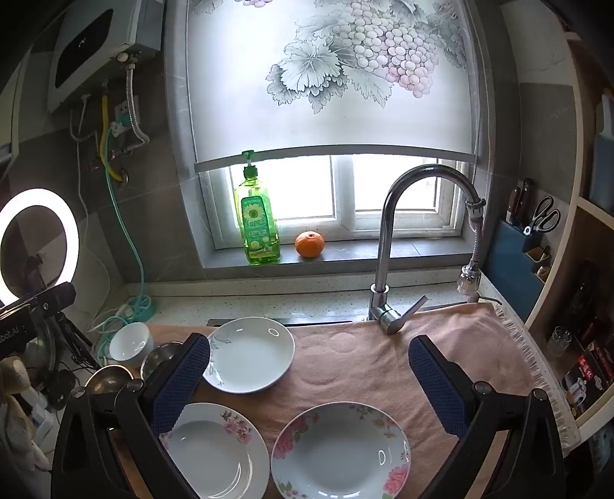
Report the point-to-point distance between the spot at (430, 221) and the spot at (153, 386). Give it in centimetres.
Approx. 78.8 cm.
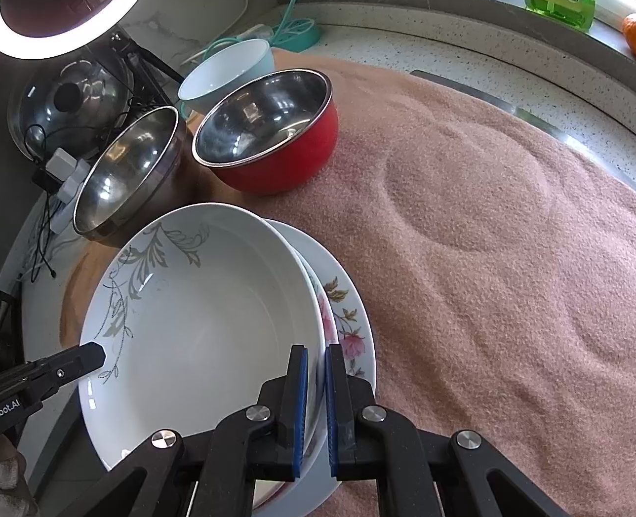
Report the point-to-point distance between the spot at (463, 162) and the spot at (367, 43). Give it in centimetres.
Approx. 31.2 cm.
